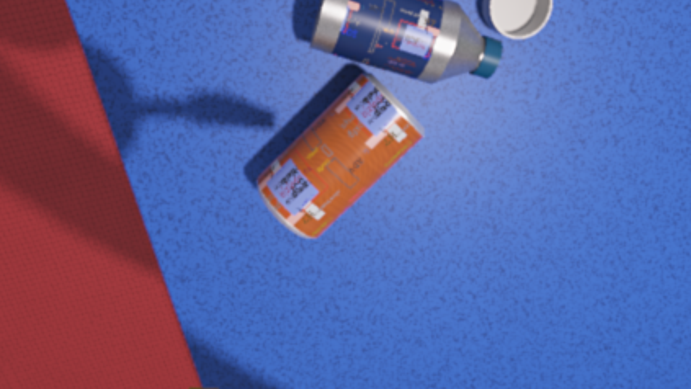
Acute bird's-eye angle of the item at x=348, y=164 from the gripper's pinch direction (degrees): 46°
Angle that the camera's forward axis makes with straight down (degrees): 20°
